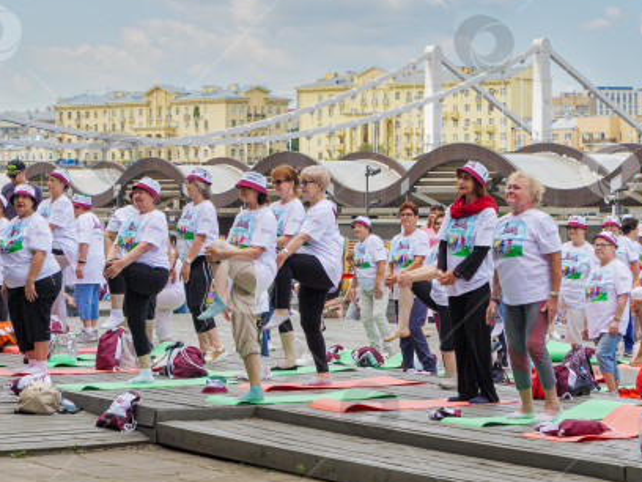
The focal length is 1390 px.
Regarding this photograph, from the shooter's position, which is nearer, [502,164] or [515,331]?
[515,331]

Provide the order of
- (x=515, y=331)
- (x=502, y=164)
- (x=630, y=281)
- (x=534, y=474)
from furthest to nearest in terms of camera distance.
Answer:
(x=502, y=164) > (x=630, y=281) > (x=515, y=331) > (x=534, y=474)

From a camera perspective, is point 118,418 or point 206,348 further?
point 206,348

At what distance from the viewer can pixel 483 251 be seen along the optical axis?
9.88m

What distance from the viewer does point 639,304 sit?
12654 millimetres

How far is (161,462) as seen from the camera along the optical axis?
930 cm

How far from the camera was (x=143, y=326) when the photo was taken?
11801mm

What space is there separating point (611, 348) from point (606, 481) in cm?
520

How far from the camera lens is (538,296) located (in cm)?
914

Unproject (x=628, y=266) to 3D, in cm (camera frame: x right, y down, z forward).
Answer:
(318, 27, 1435)

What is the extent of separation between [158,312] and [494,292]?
4.84m

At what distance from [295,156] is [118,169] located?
15844 mm

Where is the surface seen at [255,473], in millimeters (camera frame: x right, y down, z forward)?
(-415, 1476, 8919)

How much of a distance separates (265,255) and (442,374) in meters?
3.93

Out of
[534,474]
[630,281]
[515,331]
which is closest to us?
[534,474]

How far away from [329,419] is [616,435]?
2075 mm

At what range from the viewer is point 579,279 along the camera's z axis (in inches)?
527

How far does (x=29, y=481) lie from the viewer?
8390mm

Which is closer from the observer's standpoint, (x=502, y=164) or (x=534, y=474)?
(x=534, y=474)

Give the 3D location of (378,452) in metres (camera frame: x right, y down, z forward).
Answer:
(0.36, 1.32, 8.74)

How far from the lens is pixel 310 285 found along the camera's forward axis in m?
11.4

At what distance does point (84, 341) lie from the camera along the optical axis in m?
15.7

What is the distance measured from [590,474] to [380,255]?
7.47 m
